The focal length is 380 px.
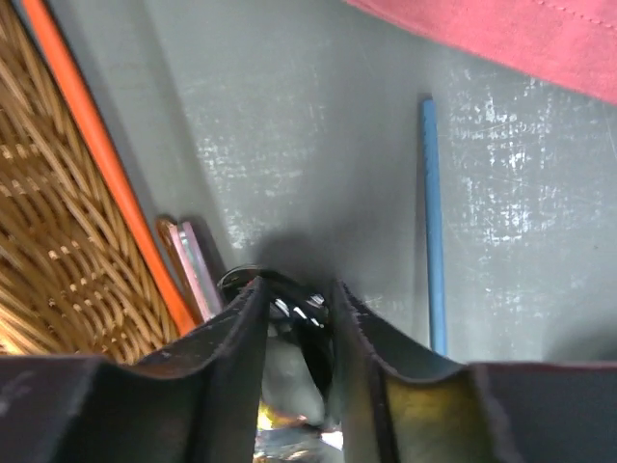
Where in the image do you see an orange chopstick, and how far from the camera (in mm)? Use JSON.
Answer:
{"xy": [106, 164], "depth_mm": 149}

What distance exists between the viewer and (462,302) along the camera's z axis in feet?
0.465

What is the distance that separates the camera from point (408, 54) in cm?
10.9

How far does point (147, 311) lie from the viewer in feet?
0.546

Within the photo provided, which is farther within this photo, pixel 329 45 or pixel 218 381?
pixel 329 45

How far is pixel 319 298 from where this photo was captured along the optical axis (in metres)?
0.147

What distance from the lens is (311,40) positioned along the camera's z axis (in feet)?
0.375

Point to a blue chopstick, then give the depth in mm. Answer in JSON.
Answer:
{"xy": [432, 222], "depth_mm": 130}

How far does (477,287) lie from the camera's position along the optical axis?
5.41 inches

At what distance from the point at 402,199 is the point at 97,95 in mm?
120

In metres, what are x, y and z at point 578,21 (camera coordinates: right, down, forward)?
(0.066, -0.052, 0.092)

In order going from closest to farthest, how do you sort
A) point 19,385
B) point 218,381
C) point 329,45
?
1. point 19,385
2. point 218,381
3. point 329,45

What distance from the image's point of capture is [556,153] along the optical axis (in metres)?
0.111

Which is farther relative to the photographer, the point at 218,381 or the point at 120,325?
the point at 120,325

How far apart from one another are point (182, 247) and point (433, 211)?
10.4 centimetres

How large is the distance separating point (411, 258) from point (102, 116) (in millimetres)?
130

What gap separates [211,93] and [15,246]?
0.080 metres

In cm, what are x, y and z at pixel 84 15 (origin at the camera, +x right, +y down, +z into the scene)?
(-7.7, -7.5, 12.9)

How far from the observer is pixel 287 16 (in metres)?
0.113
